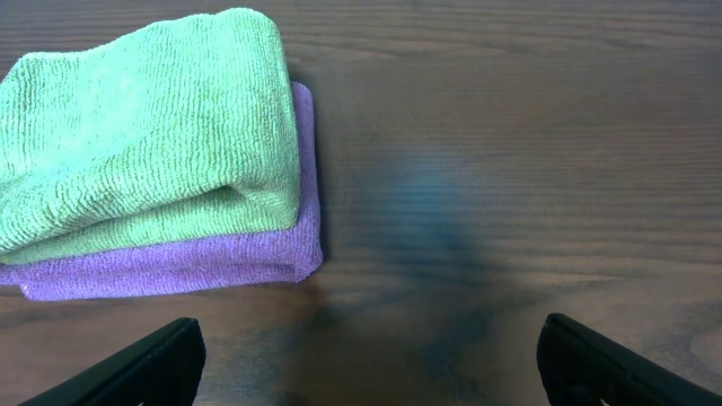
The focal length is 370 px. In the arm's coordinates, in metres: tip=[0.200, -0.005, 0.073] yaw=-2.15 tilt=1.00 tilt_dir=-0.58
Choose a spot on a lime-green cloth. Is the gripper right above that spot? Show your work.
Lime-green cloth: pixel (149, 137)
Spot straight below the gripper: (361, 373)
Error right in the picture ≈ -0.078 m
Error up in the picture ≈ 0.071 m
Picture right, in the arm's axes = (cos(yaw), sin(yaw)) = (cos(-2.15), sin(-2.15)) = (-0.547, -0.837)
Picture up, in the arm's axes = (-sin(yaw), cos(yaw)) = (0.837, -0.547)
Move = error right × picture right + error up × picture up = -0.078 × (-0.547, -0.837) + 0.071 × (0.837, -0.547) = (0.102, 0.026) m
Goal = tip + move = (0.200, -0.005) + (0.102, 0.026) = (0.302, 0.021) m
Length of the move = √(0.102² + 0.026²) = 0.105 m
Lined up (within 0.02 m)? 0.105 ≥ 0.02, so no
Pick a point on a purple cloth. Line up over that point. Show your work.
Purple cloth: pixel (219, 261)
Spot straight below the gripper: (361, 373)
Error right in the picture ≈ -0.066 m
Error up in the picture ≈ 0.044 m
Picture right, in the arm's axes = (cos(yaw), sin(yaw)) = (cos(-2.15), sin(-2.15)) = (-0.547, -0.837)
Picture up, in the arm's axes = (-sin(yaw), cos(yaw)) = (0.837, -0.547)
Move = error right × picture right + error up × picture up = -0.066 × (-0.547, -0.837) + 0.044 × (0.837, -0.547) = (0.073, 0.031) m
Goal = tip + move = (0.200, -0.005) + (0.073, 0.031) = (0.273, 0.026) m
Length of the move = √(0.073² + 0.031²) = 0.079 m
Lined up to begin with (within 0.02 m)? 0.079 ≥ 0.02, so no
